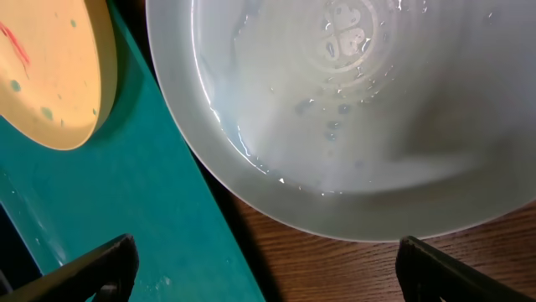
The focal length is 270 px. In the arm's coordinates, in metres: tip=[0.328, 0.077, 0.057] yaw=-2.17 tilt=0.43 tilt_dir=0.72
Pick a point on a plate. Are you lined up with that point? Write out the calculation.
Plate: at (59, 59)
Where the gripper would land: (311, 182)
Error right in the image ≈ -0.195 m
Error up in the image ≈ 0.062 m
Image right, in the arm's axes = (cos(yaw), sin(yaw)) = (cos(-2.17), sin(-2.17)) = (-0.564, -0.826)
Image up, in the arm's axes = (-sin(yaw), cos(yaw)) = (0.826, -0.564)
Move = error right × image right + error up × image up = -0.195 × (-0.564, -0.826) + 0.062 × (0.826, -0.564) = (0.161, 0.126) m
New position = tip + move = (0.328, 0.077) + (0.161, 0.126) = (0.489, 0.203) m
Distance to move = √(0.161² + 0.126²) = 0.204 m
Lined up (within 0.02 m)? 0.204 ≥ 0.02, so no
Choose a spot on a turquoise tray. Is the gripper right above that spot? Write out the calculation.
Turquoise tray: at (105, 190)
Where the gripper would land: (311, 182)
Error right in the image ≈ -0.181 m
Error up in the image ≈ -0.045 m
Image right, in the arm's axes = (cos(yaw), sin(yaw)) = (cos(-2.17), sin(-2.17)) = (-0.564, -0.826)
Image up, in the arm's axes = (-sin(yaw), cos(yaw)) = (0.826, -0.564)
Move = error right × image right + error up × image up = -0.181 × (-0.564, -0.826) + (-0.045) × (0.826, -0.564) = (0.065, 0.175) m
New position = tip + move = (0.328, 0.077) + (0.065, 0.175) = (0.393, 0.252) m
Distance to move = √(0.065² + 0.175²) = 0.187 m
Lined up (within 0.02 m)? 0.187 ≥ 0.02, so no
